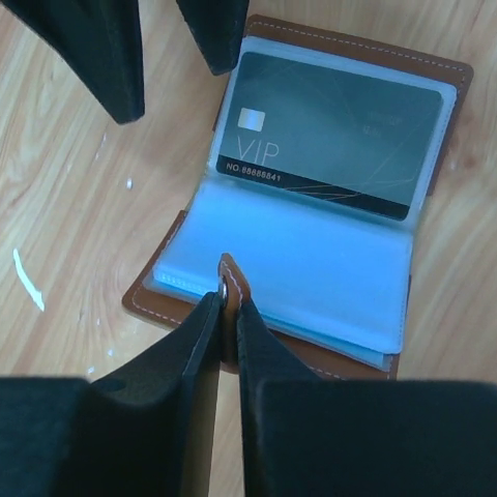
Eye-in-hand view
the dark grey credit card width estimate (millimetres) = 52
length (the dark grey credit card) (millimetres) = 83
the card holder at [153, 299] z distance from camera (millimetres) = 161
